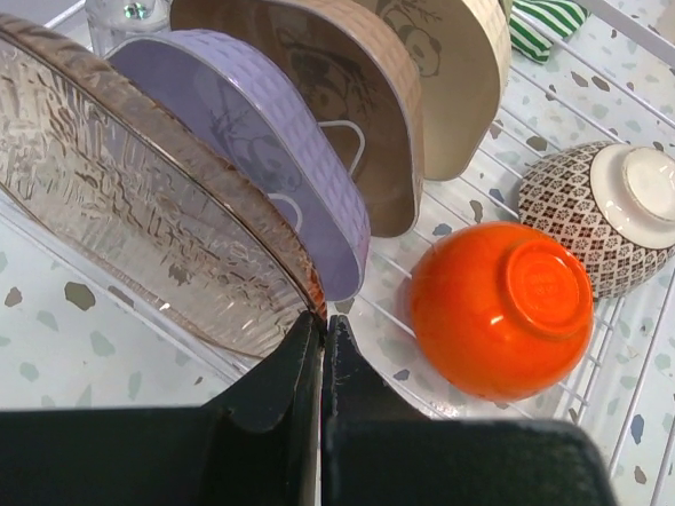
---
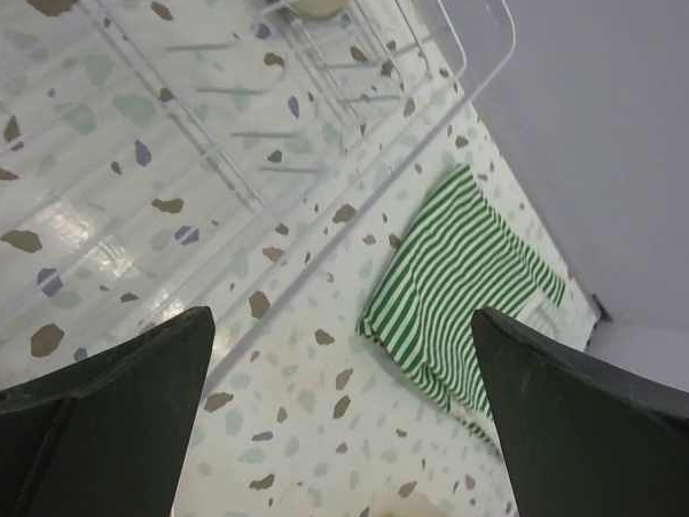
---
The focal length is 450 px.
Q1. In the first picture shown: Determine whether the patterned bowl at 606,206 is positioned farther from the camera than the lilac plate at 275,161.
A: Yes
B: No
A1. A

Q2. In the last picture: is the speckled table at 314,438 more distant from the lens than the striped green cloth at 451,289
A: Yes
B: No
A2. B

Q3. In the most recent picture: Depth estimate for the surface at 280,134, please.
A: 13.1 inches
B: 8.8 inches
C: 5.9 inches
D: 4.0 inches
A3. A

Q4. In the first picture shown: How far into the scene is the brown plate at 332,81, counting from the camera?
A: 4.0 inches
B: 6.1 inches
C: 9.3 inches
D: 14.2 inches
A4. C

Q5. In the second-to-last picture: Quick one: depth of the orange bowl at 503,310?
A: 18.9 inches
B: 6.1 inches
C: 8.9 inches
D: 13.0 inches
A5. C

